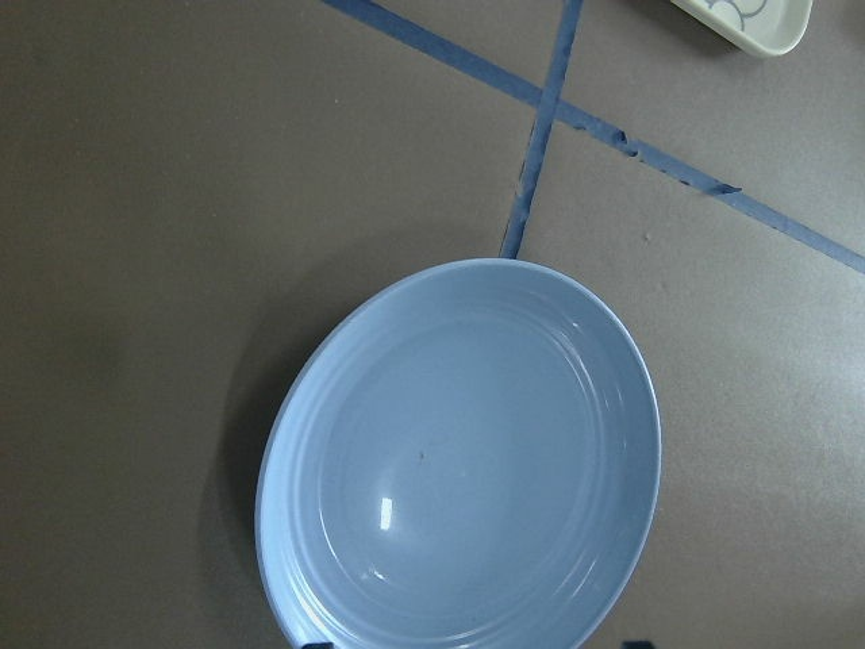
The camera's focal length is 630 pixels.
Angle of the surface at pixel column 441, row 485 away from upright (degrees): 89 degrees
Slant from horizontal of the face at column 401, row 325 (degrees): 34 degrees
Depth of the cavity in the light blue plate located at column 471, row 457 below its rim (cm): 2.2 cm
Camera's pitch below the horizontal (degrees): 64 degrees
